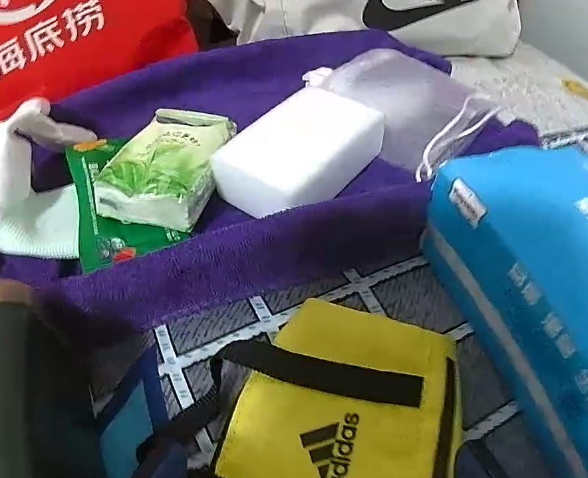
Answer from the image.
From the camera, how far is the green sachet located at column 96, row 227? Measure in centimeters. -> The camera is 18.4 centimeters from the green sachet located at column 96, row 227.
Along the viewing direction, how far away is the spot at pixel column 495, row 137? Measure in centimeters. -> 20.8 centimeters, roughly.
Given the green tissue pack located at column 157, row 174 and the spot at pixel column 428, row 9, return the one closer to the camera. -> It's the green tissue pack located at column 157, row 174.
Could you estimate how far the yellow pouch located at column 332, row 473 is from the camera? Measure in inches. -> Around 4.2 inches.
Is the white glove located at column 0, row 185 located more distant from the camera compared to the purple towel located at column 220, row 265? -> Yes.
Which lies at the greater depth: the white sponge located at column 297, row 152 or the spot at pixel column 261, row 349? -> That's the white sponge located at column 297, row 152.
